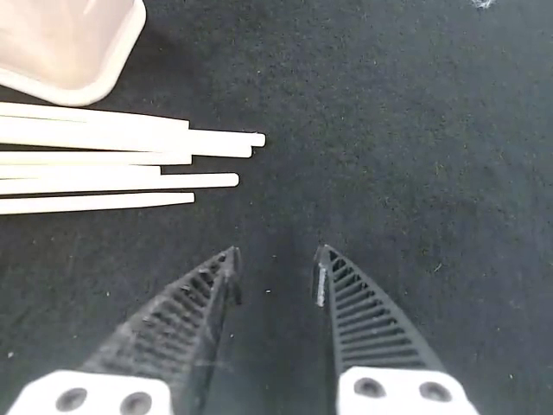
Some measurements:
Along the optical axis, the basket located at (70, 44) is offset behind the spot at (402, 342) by 5.2cm.
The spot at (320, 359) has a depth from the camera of 16.1cm.
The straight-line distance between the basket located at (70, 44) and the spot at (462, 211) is 18.9cm.
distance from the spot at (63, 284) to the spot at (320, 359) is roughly 10.5cm
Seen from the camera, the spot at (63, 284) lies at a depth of 14.9cm.
